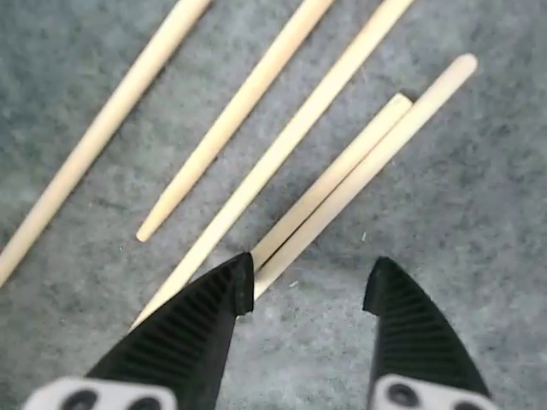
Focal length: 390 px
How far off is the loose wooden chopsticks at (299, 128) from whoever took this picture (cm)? approx. 13 cm
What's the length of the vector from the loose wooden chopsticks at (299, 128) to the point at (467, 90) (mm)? approx. 52 mm
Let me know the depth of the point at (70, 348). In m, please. approx. 0.17 m
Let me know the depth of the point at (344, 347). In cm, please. approx. 16 cm
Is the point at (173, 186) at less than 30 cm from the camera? yep
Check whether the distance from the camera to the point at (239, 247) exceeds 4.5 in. yep
